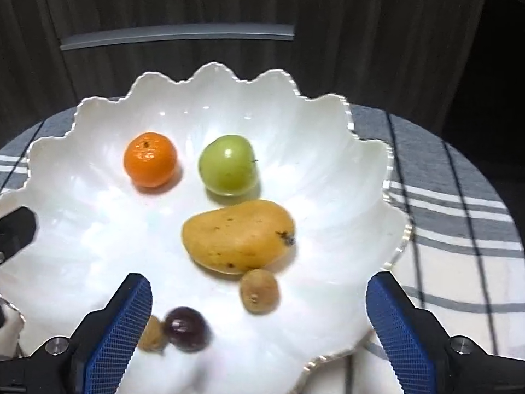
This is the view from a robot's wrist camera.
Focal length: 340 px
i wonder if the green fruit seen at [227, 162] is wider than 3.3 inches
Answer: no
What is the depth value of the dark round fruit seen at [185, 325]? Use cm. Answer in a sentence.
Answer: The dark round fruit seen at [185, 325] lies at roughly 18.2 centimetres from the camera.
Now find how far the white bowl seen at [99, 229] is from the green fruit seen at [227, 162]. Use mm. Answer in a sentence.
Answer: The actual distance between the green fruit seen at [227, 162] and the white bowl seen at [99, 229] is close to 121 millimetres.
